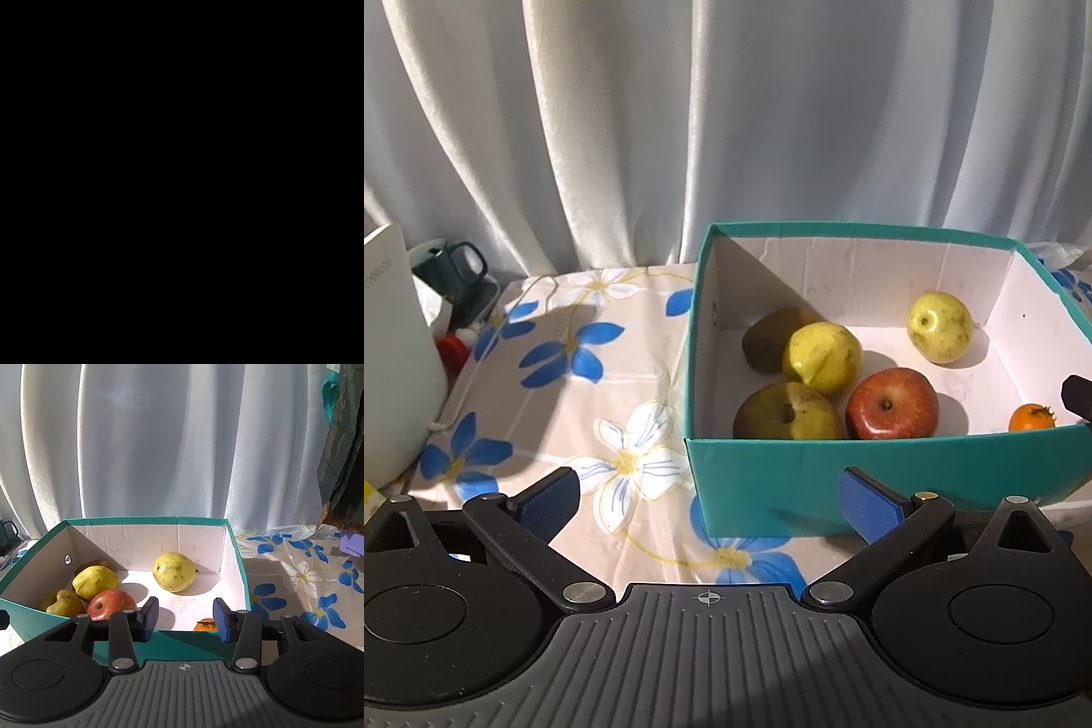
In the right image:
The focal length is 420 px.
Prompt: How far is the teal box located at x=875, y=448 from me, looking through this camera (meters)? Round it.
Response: 0.17 m.

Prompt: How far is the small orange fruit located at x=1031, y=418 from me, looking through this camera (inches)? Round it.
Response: Maybe 10 in.

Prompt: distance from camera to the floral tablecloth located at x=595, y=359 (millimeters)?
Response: It's 372 mm away.

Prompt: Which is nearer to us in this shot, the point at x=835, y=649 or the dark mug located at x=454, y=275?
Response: The point at x=835, y=649.

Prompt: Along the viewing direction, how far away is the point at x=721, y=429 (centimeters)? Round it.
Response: Around 31 cm.

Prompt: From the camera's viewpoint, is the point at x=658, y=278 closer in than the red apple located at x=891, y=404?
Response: No.

